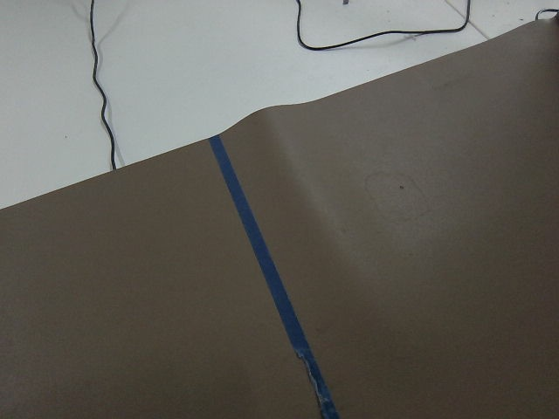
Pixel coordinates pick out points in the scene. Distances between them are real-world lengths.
How far would I have to move to get from the spot at (413, 278) to the spot at (386, 168) in a straight line? Round it. -> About 4 inches apart.
Estimate how far from the lens the spot at (413, 278) is. Round it. -> Around 11 inches.
If you measured straight from the spot at (331, 17) to the spot at (164, 115) with a ruler, what would you get? Round it. -> The distance is about 12 inches.
Give an estimate of the distance between the spot at (174, 282) and the spot at (444, 295). Round it. -> Roughly 7 inches in a straight line.
What's the depth to the spot at (331, 17)? Round it. -> Roughly 24 inches from the viewpoint.
What's the depth of the spot at (181, 39) in this frame? Round it. -> Roughly 24 inches from the viewpoint.
